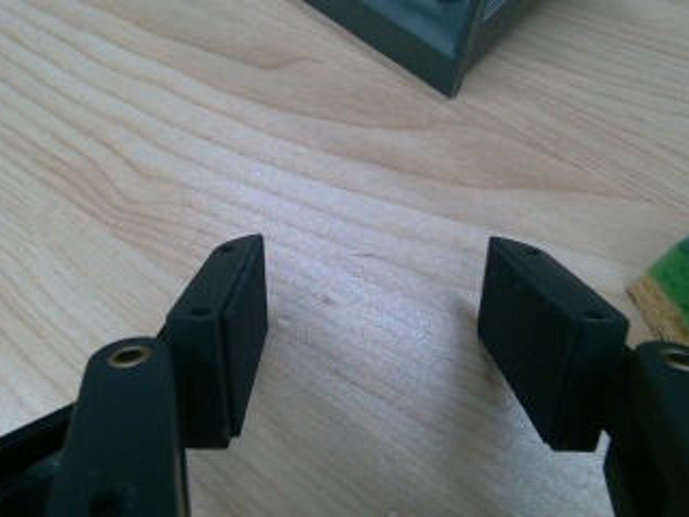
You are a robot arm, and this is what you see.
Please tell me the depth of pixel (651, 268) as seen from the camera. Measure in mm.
105 mm.

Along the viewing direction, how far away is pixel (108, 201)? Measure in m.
0.125 m from the camera.

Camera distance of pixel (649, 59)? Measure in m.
The depth is 0.157 m.

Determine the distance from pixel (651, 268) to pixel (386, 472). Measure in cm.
Best guess: 7.4 cm.

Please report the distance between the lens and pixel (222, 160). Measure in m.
About 0.132 m from the camera.

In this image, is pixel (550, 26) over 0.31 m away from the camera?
No.

